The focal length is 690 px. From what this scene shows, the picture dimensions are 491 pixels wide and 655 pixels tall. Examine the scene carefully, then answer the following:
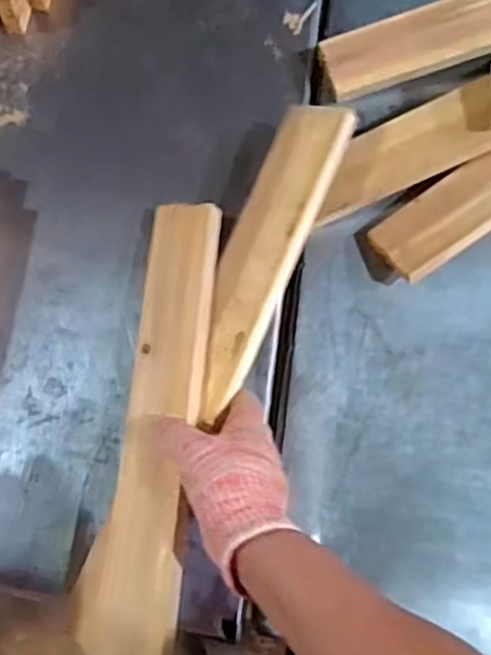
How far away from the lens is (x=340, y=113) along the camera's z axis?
60.9 cm

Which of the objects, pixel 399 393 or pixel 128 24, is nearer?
pixel 399 393

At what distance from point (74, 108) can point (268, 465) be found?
419mm

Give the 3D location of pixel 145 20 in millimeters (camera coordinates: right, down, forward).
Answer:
(-108, -331, 718)

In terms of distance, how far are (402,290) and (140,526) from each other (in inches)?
12.27

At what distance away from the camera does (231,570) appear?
1.519ft

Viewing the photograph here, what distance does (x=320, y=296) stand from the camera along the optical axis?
643mm

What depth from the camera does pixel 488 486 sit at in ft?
2.03

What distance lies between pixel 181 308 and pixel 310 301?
0.413 feet

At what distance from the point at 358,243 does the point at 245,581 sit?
33.1cm

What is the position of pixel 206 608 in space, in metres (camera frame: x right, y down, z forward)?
(-0.035, 0.231, 0.586)

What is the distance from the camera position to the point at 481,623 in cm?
59.2

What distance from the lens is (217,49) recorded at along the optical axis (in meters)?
0.71

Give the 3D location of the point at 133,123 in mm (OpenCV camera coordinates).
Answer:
(-116, -210, 688)

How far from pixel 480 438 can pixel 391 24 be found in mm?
401

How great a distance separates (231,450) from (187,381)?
8.2cm

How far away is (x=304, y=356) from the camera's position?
2.086ft

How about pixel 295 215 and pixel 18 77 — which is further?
pixel 18 77

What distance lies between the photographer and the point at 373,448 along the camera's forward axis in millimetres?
619

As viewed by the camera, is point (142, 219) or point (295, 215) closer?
point (295, 215)

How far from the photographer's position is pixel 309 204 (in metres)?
0.59
